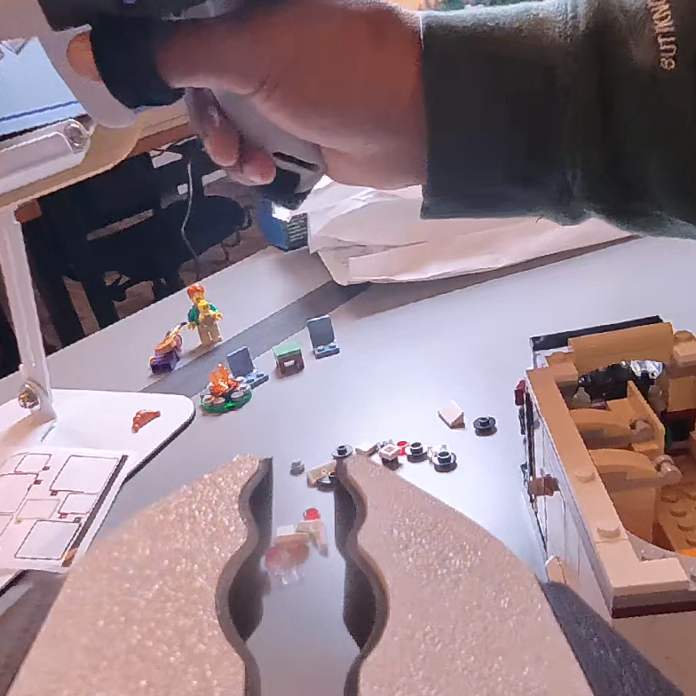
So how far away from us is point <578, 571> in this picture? about 0.194 metres
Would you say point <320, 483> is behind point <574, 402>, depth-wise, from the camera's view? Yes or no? yes
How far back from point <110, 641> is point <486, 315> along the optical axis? about 0.406 metres
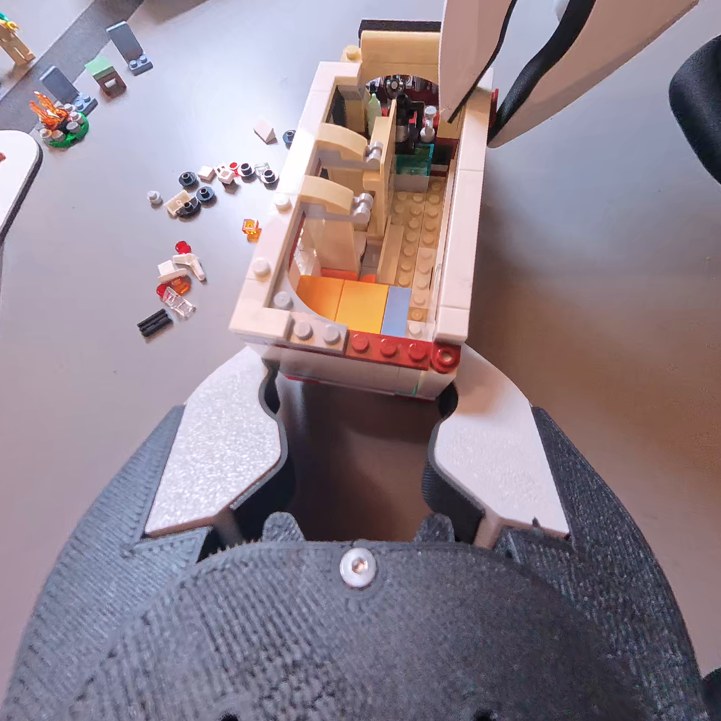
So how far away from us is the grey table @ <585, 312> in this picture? about 0.149 metres
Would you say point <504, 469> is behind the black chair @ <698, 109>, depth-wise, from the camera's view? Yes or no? no
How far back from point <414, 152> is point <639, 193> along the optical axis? about 0.032 metres
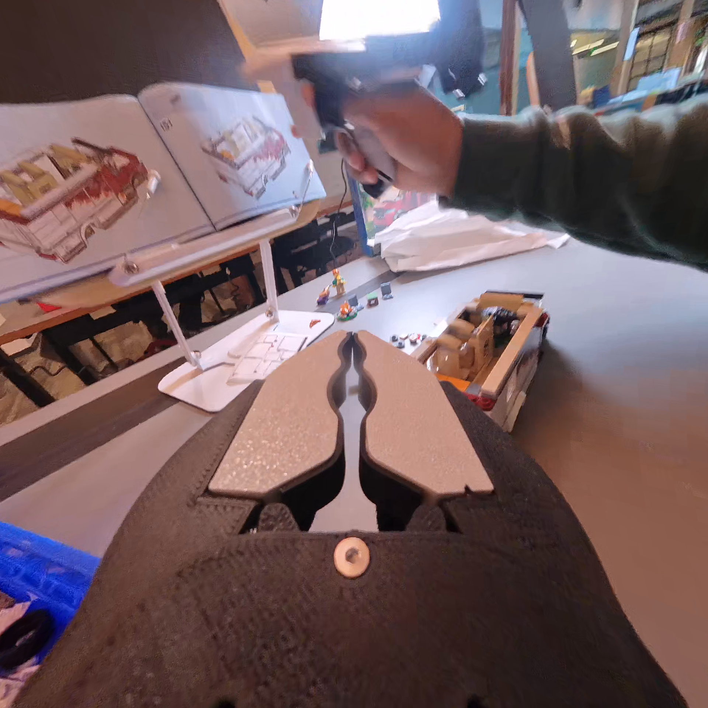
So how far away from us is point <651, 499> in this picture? about 0.165 metres
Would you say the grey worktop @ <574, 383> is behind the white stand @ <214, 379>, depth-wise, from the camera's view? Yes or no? no
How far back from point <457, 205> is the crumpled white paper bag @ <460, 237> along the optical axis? about 0.266 metres
